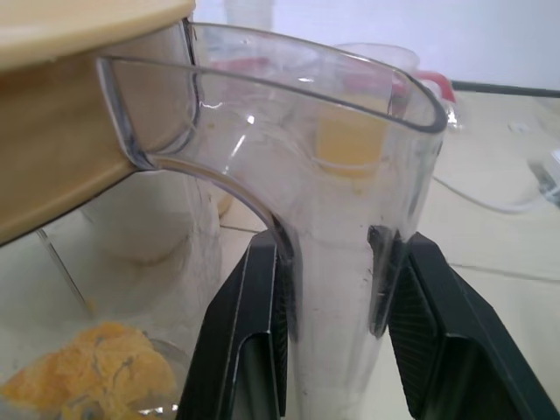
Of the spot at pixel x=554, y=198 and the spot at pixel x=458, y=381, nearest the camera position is the spot at pixel x=458, y=381.
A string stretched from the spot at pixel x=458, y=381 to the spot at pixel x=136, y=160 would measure 75mm.
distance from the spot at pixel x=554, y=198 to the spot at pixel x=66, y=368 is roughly 380mm
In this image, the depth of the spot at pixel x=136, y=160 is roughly 71mm.
